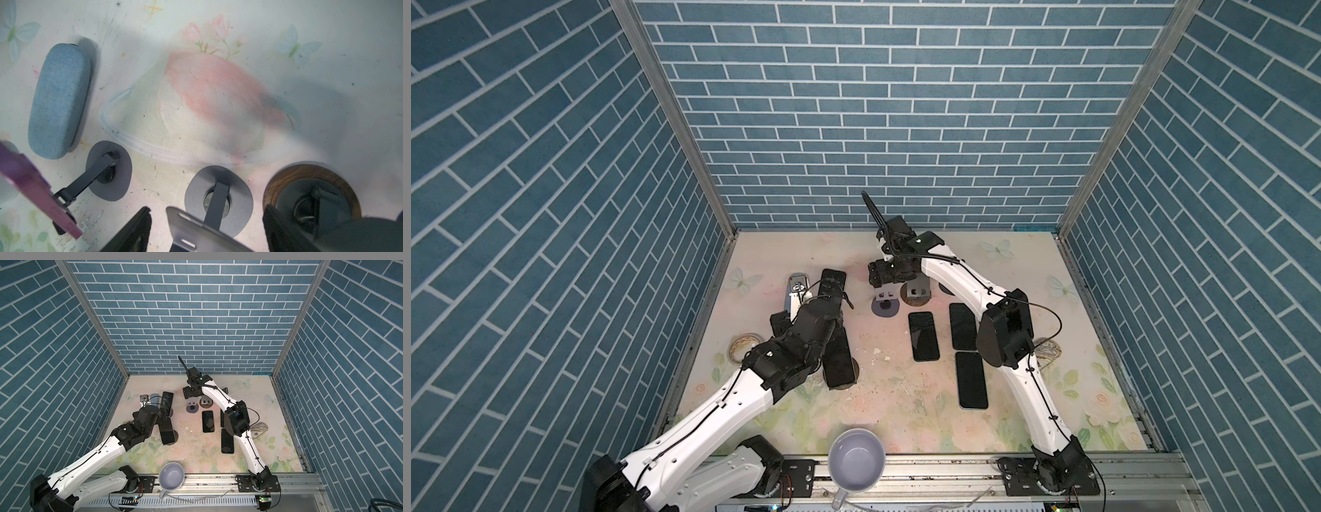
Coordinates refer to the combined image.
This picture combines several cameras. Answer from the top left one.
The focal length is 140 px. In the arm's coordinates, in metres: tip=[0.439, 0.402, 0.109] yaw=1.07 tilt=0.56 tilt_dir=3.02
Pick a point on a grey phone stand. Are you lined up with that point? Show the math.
Grey phone stand: at (109, 172)
Spot straight below the gripper: (203, 213)
Offset right in the image ≈ -0.160 m
Offset up in the image ≈ 0.000 m
Image right, in the arm's axes = (cos(yaw), sin(yaw)) = (cos(1.07), sin(1.07)) = (0.480, 0.877)
Image up, in the arm's axes = (-sin(yaw), cos(yaw)) = (-0.877, 0.480)
Move = offset right × image right + offset up × image up = -0.160 × (0.480, 0.877) + 0.000 × (-0.877, 0.480) = (-0.077, -0.140) m
Goal = tip + move = (0.439, 0.402) + (-0.077, -0.140) = (0.362, 0.262) m
Distance to move = √((-0.077)² + (-0.140)²) = 0.160 m
Lined up (within 0.02 m)? 0.160 ≥ 0.02, so no
